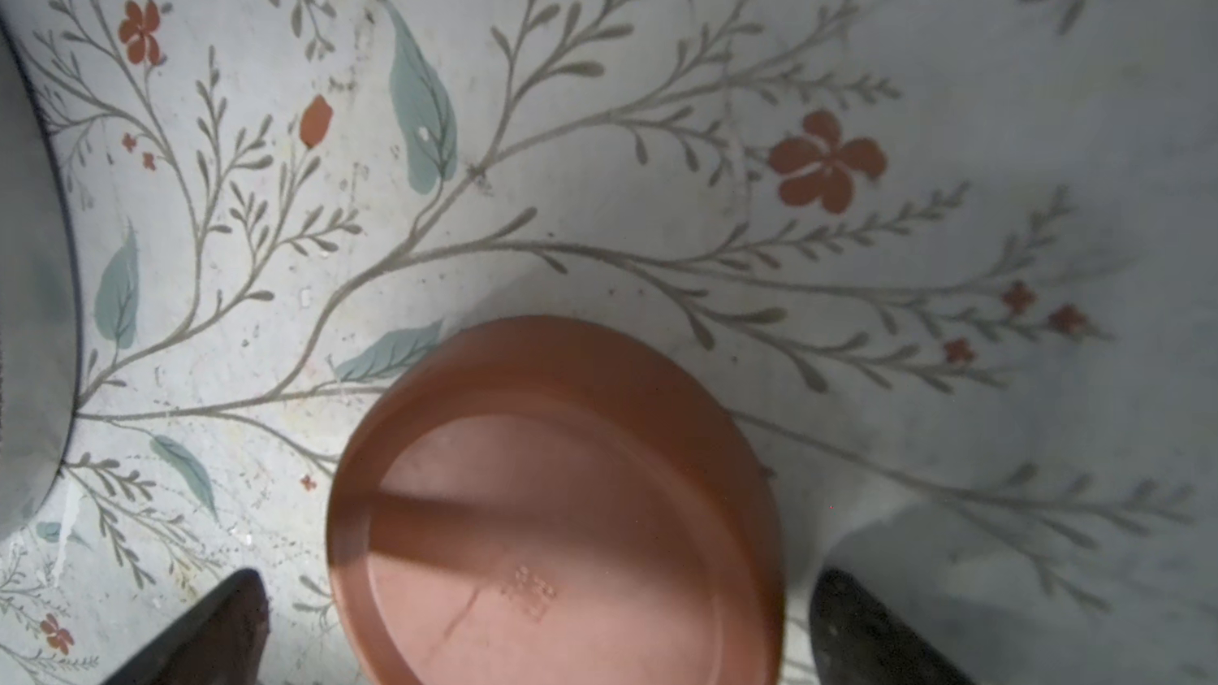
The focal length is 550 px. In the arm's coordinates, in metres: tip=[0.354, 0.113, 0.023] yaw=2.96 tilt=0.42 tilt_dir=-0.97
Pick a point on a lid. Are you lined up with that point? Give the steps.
Lid: at (554, 546)
Where the gripper would land: (547, 603)
Error right in the picture ≈ 0.003 m
Error up in the picture ≈ 0.015 m
Picture right, in the arm's axes = (cos(yaw), sin(yaw)) = (cos(2.96), sin(2.96)) = (-0.984, 0.181)
Picture up, in the arm's axes = (-sin(yaw), cos(yaw)) = (-0.181, -0.984)
Move = error right · picture right + error up · picture up = 0.003 · (-0.984, 0.181) + 0.015 · (-0.181, -0.984) = (-0.006, -0.014) m
Goal = tip + move = (0.354, 0.113) + (-0.006, -0.014) = (0.348, 0.099) m
Length of the move = √((-0.006)² + (-0.014)²) = 0.015 m
Lined up (within 0.02 m)? 0.015 < 0.02, so yes
